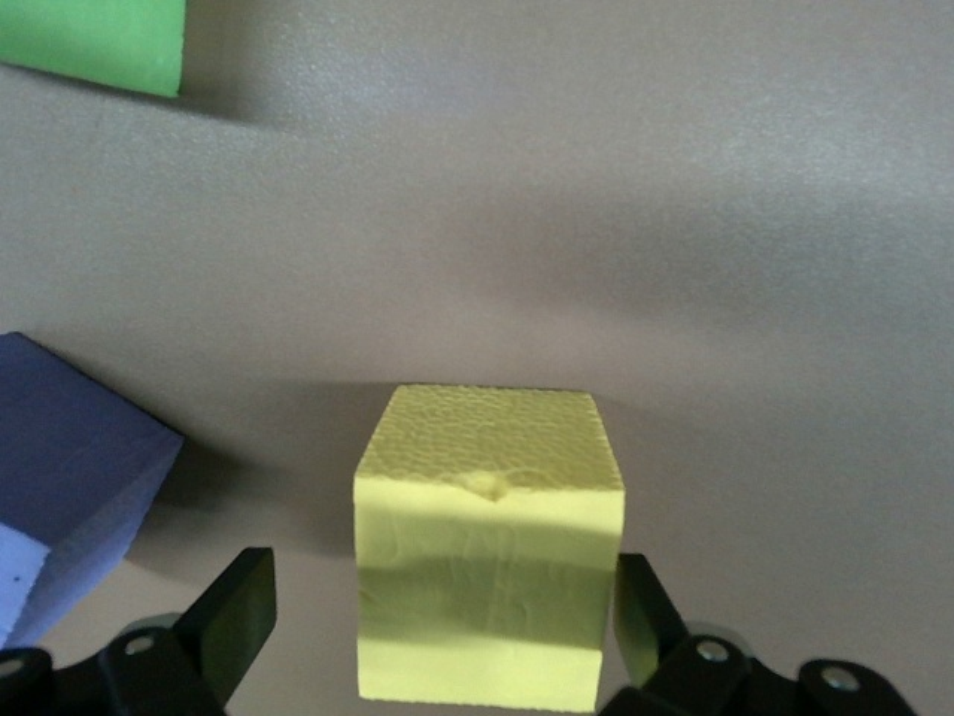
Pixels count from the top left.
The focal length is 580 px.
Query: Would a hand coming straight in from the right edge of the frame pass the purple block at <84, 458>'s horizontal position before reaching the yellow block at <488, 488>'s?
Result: no
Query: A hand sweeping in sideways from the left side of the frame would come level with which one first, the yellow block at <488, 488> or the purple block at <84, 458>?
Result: the purple block
